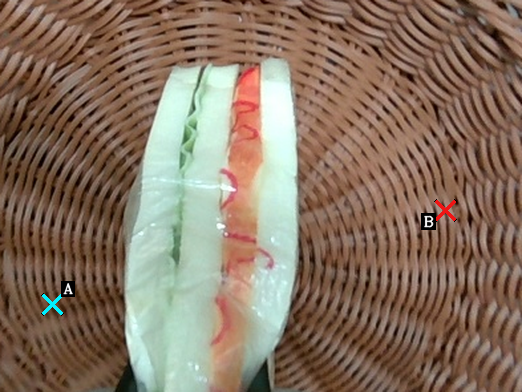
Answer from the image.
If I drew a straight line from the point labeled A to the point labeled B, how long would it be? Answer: 18.5 centimeters.
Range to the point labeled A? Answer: 23.8 centimeters.
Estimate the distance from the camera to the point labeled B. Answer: 23.0 centimeters.
